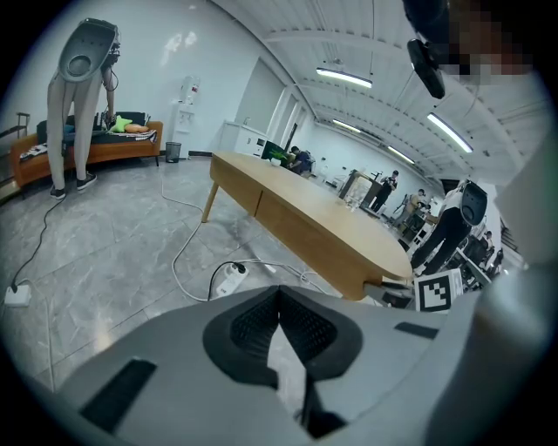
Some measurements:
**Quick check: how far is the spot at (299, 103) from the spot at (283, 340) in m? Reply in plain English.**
A straight line from the spot at (299, 103) to the spot at (283, 340) would be 5.76 m long.

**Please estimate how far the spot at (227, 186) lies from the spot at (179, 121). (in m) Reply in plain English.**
A string stretched from the spot at (227, 186) to the spot at (179, 121) would measure 1.91 m.

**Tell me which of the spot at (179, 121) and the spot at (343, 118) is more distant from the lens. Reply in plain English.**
From the camera's viewpoint, the farther of the spot at (179, 121) and the spot at (343, 118) is the spot at (343, 118).

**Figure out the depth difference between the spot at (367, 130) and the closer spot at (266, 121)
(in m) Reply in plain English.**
How much farther the spot at (367, 130) is than the spot at (266, 121) from the camera: 0.65 m.

